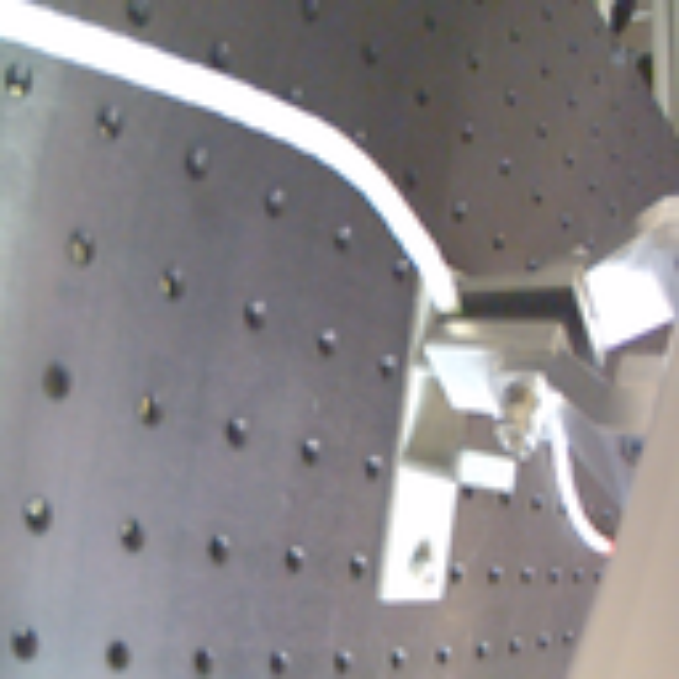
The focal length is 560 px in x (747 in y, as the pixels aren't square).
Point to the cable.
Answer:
(294,129)

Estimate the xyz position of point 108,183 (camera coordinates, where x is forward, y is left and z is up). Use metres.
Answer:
(0.129, 0.056, 0.029)

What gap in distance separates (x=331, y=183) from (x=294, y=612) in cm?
9.9

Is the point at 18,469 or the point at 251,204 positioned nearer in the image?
the point at 18,469

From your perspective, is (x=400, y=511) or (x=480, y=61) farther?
(x=480, y=61)

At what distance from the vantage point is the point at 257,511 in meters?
0.154

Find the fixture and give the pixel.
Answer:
[437, 464]

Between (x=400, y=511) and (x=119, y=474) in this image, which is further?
(x=400, y=511)

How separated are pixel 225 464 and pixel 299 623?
4.6 centimetres

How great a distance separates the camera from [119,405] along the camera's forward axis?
0.131m

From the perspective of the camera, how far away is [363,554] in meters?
0.176

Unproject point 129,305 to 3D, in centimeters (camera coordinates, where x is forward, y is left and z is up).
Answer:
(13.3, 5.1, 0.6)

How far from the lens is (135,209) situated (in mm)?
133

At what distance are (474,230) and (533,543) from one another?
0.360 feet

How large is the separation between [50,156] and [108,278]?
2.7 cm

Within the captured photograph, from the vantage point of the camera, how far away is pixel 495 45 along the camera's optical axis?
0.720 ft

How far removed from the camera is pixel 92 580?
0.126 metres

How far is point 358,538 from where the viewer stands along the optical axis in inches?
6.89

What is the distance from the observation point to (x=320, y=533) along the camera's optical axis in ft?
0.546
